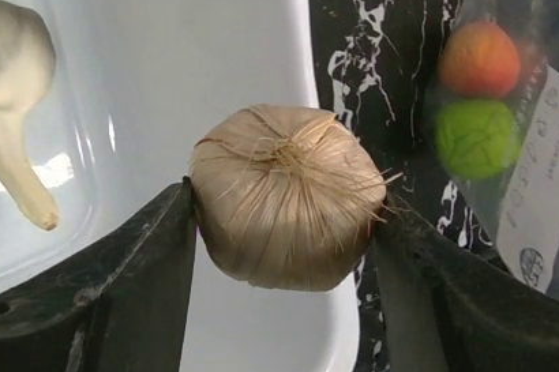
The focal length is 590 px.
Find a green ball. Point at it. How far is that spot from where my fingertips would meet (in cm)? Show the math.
Where the fingertips would meet: pixel (284, 193), depth ≈ 14.9 cm
Green ball: pixel (477, 139), depth ≈ 41.9 cm
Forward = object depth - fingertip depth = 41.9 - 14.9 = 27.0 cm
Right of the fingertips ≈ 13.4 cm
Down from the fingertips ≈ -0.4 cm
Distance = sqrt(forward^2 + right^2 + down^2) = sqrt(27.0^2 + 13.4^2 + (-0.4)^2) = 30.1 cm
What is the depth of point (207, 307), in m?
0.299
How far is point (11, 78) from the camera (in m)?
0.270
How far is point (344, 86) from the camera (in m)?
0.443
